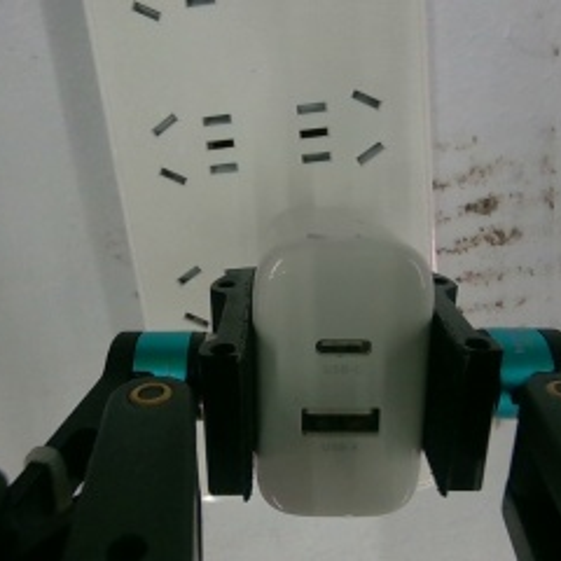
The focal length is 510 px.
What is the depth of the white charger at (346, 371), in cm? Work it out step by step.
Physical size ≈ 2.9 cm
Opposite edges: (258, 371), (426, 371)
Size in pixels = 426 − 258 = 168 px
Distance from the camera = focal length × physical size / size in pixels = 510 × 2.9 / 168 = 8.8 cm
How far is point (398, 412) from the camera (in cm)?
8.9
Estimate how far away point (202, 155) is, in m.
0.138
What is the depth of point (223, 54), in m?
0.131
